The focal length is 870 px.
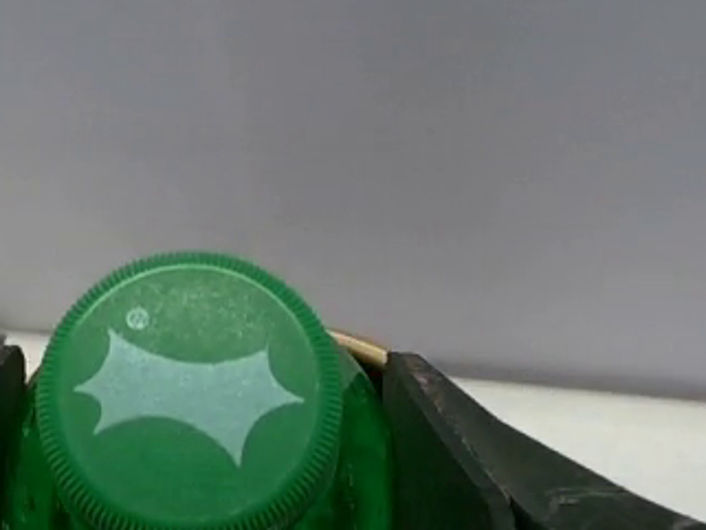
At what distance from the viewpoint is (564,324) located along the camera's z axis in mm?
555

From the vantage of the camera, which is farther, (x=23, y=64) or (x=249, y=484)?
(x=23, y=64)

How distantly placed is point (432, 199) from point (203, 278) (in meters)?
0.37

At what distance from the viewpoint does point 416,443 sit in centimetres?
12.0

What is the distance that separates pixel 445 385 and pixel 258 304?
29mm

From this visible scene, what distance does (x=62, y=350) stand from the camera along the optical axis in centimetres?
12.0

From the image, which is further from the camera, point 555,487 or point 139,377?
point 139,377

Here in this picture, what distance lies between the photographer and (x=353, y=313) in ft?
1.90

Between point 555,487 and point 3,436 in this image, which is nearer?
point 555,487

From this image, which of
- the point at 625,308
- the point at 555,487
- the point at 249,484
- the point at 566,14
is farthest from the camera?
the point at 625,308

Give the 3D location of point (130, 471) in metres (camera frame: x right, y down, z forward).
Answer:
(-0.029, 0.027, 0.111)

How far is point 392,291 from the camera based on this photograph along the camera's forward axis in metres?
0.56

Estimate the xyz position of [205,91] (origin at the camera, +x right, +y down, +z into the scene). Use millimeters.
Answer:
(-79, -92, 454)

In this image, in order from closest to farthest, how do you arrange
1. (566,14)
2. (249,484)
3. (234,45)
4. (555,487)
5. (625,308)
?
(555,487) → (249,484) → (566,14) → (234,45) → (625,308)

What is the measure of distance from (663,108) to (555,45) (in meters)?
0.06

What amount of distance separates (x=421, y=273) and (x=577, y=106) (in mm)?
149

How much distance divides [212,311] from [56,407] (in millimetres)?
26

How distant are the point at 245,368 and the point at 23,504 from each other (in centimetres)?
3.9

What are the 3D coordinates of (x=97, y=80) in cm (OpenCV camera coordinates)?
(-13.9, -10.1, 45.8)

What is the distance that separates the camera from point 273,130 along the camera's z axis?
468mm

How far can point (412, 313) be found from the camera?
56.8 centimetres

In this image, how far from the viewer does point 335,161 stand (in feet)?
1.57

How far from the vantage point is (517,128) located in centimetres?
44.7
